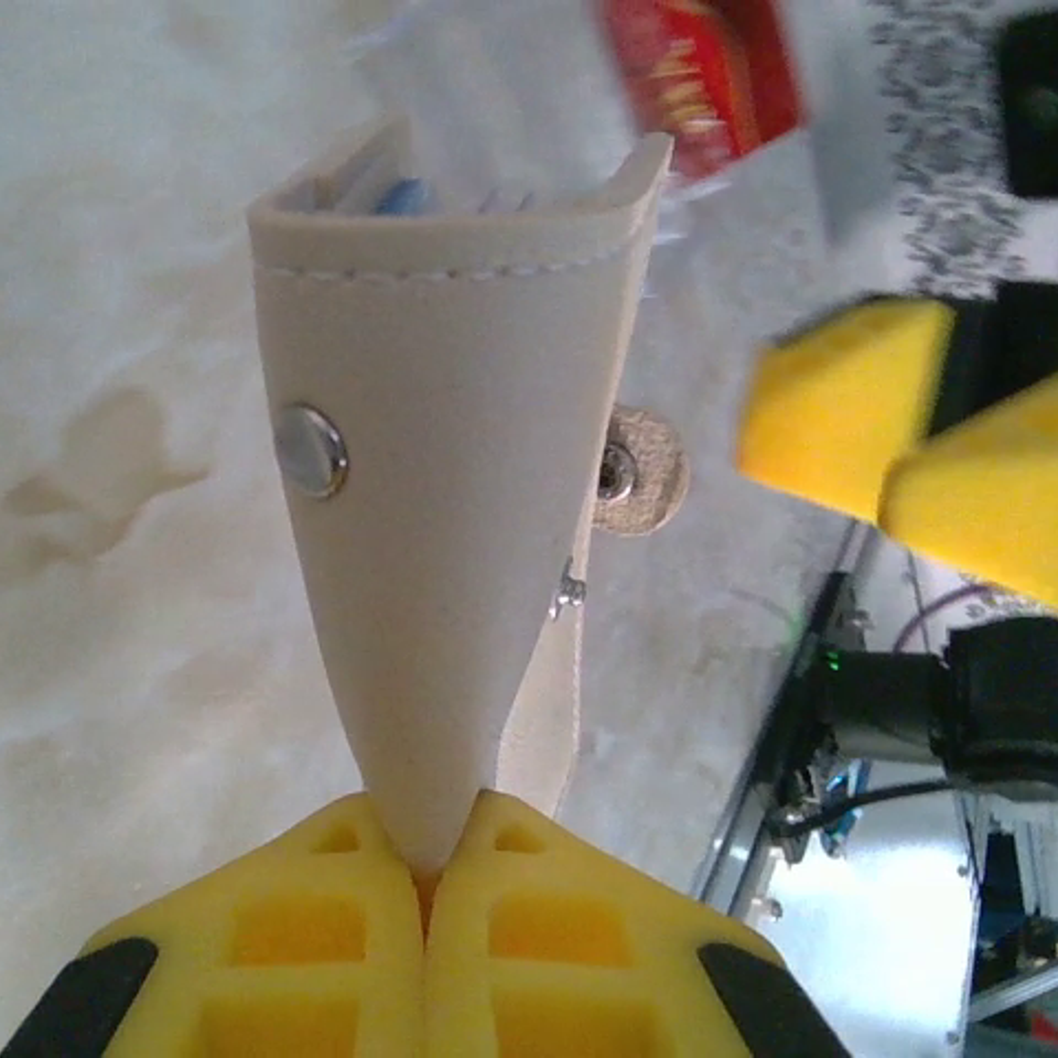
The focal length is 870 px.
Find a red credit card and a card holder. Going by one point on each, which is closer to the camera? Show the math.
Red credit card: pixel (699, 76), depth ≈ 27.9 cm
Card holder: pixel (457, 419), depth ≈ 6.4 cm
Compare the depths: 6.4 < 27.9
Closer: card holder
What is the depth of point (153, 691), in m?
0.178
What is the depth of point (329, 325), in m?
0.062
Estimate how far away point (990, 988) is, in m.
3.236
